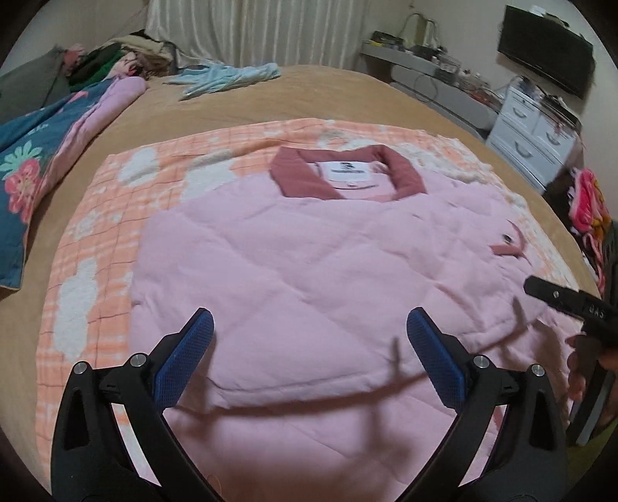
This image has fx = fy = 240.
the light blue garment near (228,77)/the pink quilted jacket near (309,263) farther from lens ... The light blue garment.
range to the dark rose collar near (294,174) ... 31.0 cm.
estimated depth of the tan bedspread near (309,93) ... 72.8 cm.
